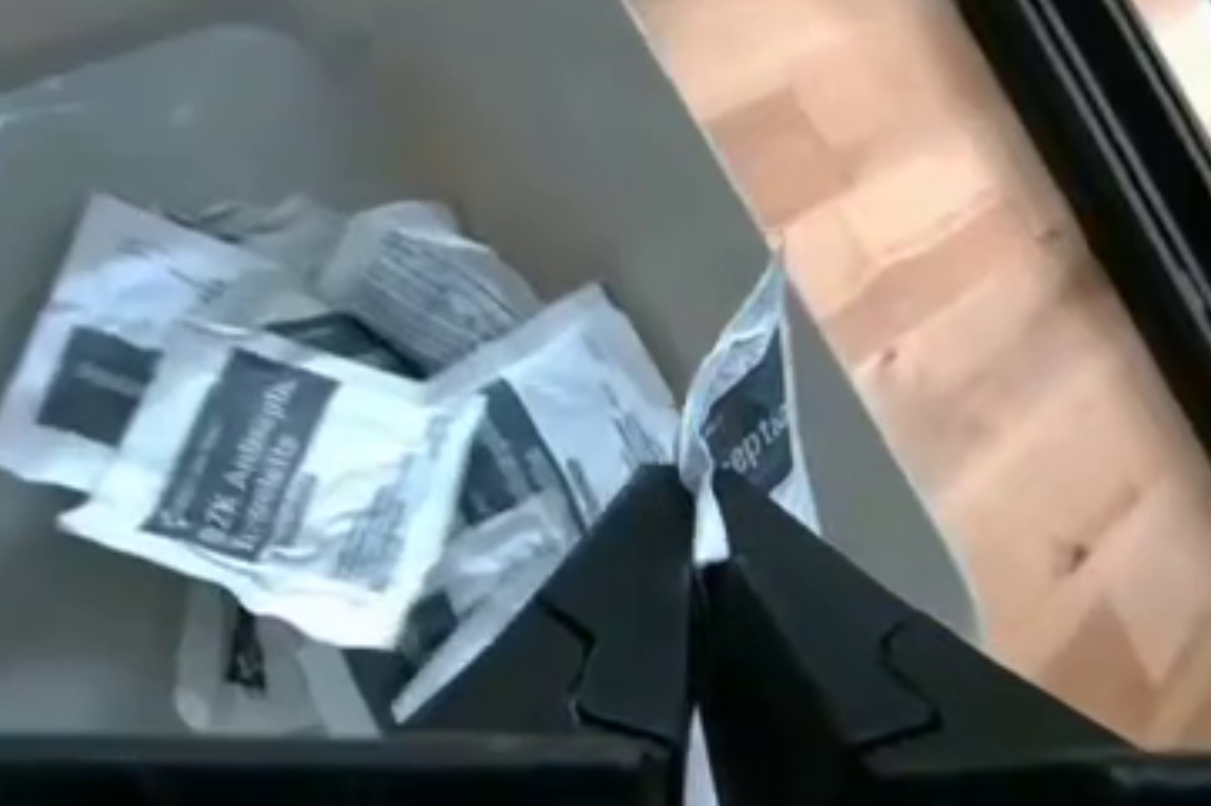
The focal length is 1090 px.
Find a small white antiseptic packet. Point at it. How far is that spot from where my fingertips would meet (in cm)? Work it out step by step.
Where the fingertips would meet: at (686, 536), depth ≈ 11.0 cm
Small white antiseptic packet: at (419, 282), depth ≈ 20.4 cm
Ahead = object depth - fingertip depth = 20.4 - 11.0 = 9.4 cm
Right of the fingertips ≈ -4.1 cm
Down from the fingertips ≈ -3.1 cm
Straight-line distance = sqrt(ahead^2 + right^2 + down^2) = sqrt(9.4^2 + (-4.1)^2 + (-3.1)^2) = 10.7 cm
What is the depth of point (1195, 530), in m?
0.37
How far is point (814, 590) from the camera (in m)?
0.08
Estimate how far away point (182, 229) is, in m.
0.20
